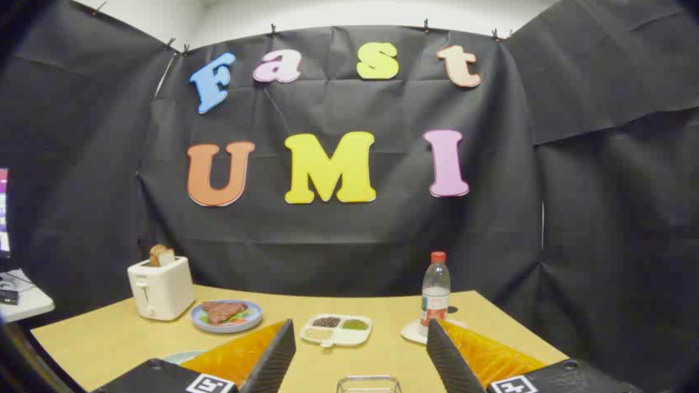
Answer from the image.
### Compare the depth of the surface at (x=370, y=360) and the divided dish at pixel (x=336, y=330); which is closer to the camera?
surface at (x=370, y=360)

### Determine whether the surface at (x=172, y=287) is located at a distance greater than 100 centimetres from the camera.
No

